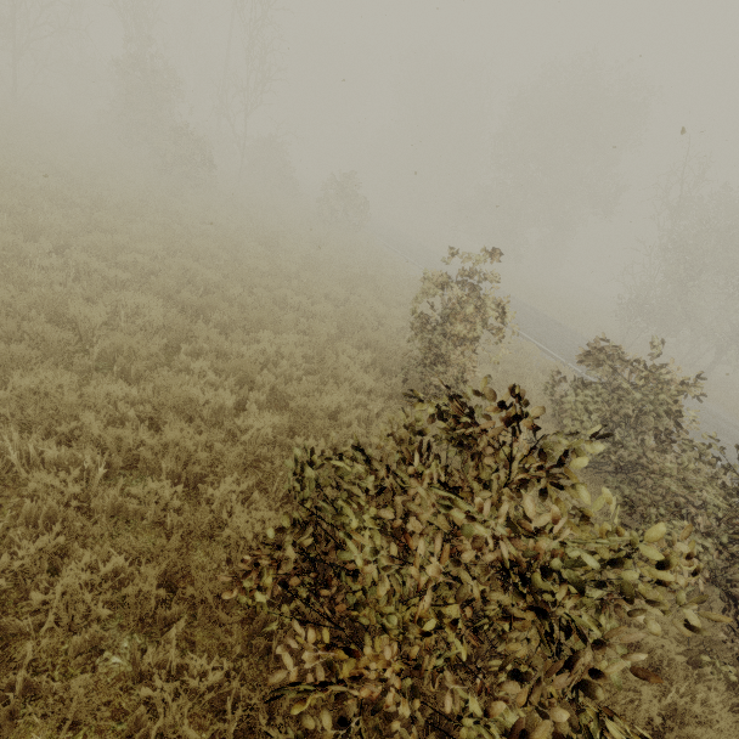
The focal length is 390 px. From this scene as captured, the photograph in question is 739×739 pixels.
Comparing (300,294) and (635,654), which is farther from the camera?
(300,294)

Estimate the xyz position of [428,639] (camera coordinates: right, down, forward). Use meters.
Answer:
(0.31, 1.40, 1.98)

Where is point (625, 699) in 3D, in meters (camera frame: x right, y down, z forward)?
(2.38, 3.07, 3.53)

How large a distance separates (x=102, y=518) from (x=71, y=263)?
5.72 metres

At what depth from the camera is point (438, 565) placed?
67.4 inches

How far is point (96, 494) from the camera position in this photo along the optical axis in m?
3.97

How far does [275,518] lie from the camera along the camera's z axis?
414 centimetres

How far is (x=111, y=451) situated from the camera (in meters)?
4.37

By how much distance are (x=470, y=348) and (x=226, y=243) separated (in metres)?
8.55

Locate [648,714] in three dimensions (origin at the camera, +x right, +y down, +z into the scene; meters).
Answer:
(2.64, 3.26, 3.59)

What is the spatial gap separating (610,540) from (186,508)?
3843 mm

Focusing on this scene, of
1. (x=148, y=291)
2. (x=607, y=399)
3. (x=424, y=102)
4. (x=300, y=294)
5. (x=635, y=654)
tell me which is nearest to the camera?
(x=635, y=654)

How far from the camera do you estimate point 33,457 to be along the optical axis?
3967mm

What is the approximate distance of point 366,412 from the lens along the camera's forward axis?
6717 millimetres

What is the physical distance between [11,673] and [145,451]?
87.6 inches

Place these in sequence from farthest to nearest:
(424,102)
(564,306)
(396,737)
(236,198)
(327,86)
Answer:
(327,86)
(424,102)
(564,306)
(236,198)
(396,737)

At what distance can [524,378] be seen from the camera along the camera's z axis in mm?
11065

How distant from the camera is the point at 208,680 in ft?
9.38

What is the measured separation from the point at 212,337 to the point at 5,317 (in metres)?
2.69

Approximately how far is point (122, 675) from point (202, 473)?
204cm

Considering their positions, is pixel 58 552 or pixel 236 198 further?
pixel 236 198

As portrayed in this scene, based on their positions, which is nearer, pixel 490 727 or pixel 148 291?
pixel 490 727
